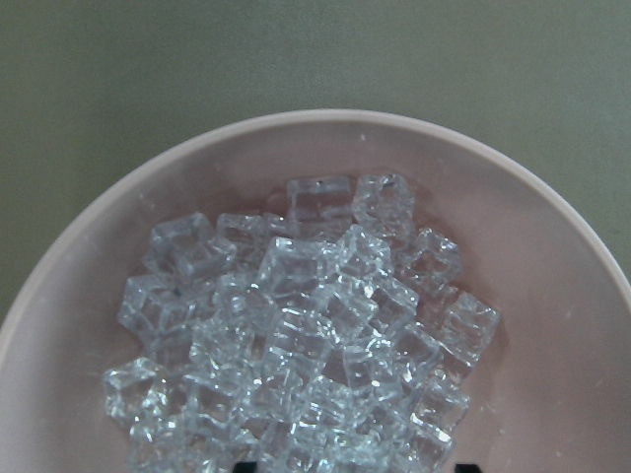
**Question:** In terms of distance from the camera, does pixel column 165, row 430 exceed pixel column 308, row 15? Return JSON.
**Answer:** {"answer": false}

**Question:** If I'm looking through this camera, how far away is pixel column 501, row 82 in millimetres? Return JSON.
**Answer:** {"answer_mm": 239}

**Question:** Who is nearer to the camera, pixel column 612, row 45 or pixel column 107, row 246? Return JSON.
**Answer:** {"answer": "pixel column 107, row 246"}

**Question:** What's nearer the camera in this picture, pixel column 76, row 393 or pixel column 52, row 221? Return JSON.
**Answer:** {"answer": "pixel column 76, row 393"}

